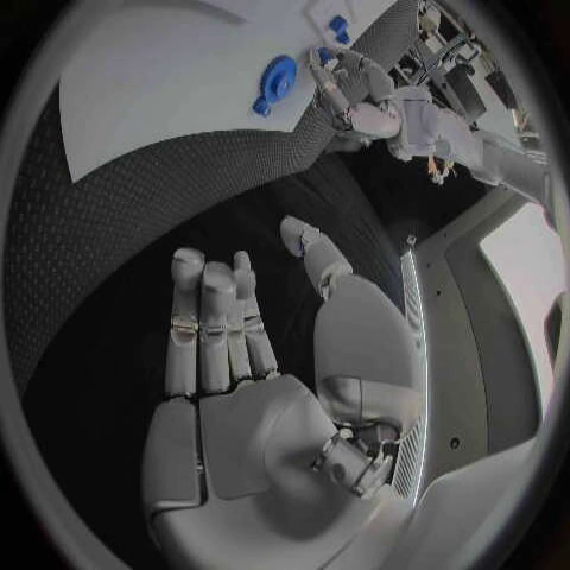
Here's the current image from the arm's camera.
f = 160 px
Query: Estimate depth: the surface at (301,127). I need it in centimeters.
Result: Along the camera's viewing axis, the surface at (301,127) is 31.8 cm out.
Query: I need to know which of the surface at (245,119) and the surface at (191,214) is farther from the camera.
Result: Checking the surface at (245,119) against the surface at (191,214), the farther from the camera turns out to be the surface at (191,214).
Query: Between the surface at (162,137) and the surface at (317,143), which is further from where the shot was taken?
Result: Depth comparison of the surface at (317,143) and the surface at (162,137): the farther is the surface at (317,143).
